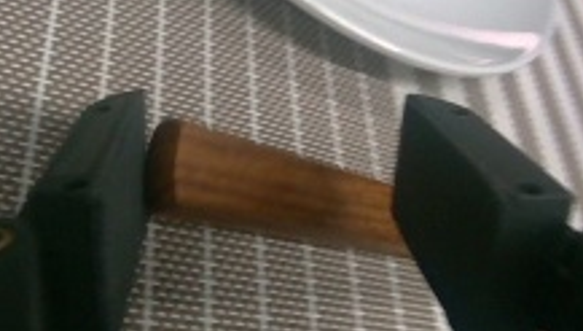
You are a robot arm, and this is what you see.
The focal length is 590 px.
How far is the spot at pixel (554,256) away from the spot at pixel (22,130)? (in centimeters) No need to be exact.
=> 9 centimeters
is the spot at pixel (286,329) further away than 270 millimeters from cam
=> No
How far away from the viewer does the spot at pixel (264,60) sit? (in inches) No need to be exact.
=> 6 inches
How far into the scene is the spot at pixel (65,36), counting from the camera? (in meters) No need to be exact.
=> 0.12 meters
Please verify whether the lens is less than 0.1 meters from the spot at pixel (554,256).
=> Yes
